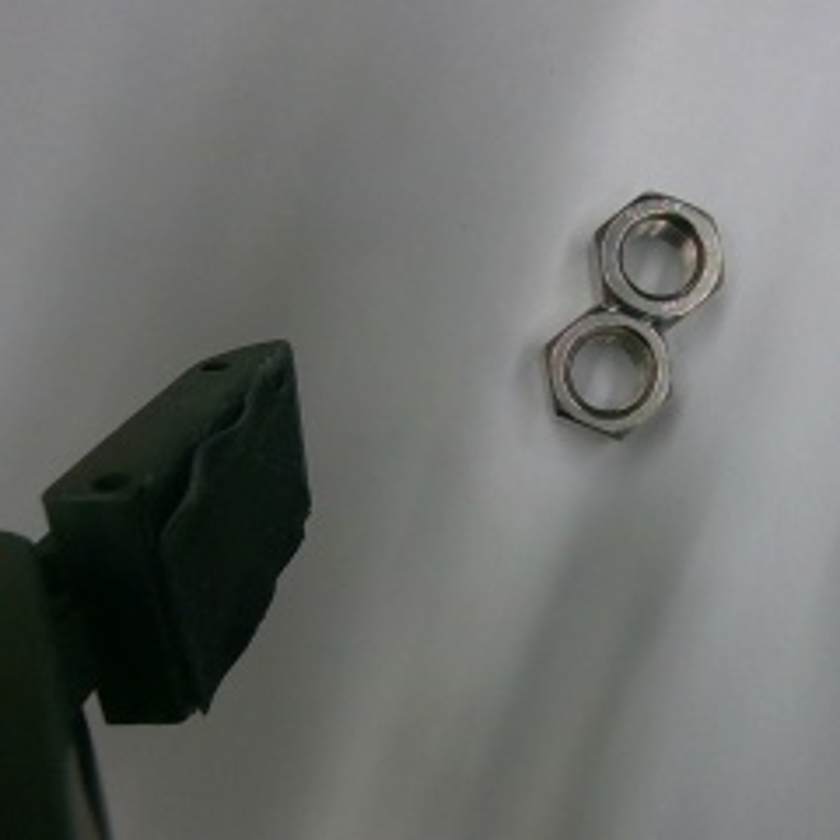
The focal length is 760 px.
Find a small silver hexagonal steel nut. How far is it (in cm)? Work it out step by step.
Pixel: (603, 323)
Opposite edges: (609, 309), (609, 432)
Size in pixels = 432 - 309 = 123 px
Physical size ≈ 2.1 cm
Depth = focal length × physical size / size in pixels = 760 × 2.1 / 123 = 13.0 cm
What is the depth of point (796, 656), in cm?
13.6
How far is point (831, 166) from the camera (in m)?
0.14
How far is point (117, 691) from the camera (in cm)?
7.3
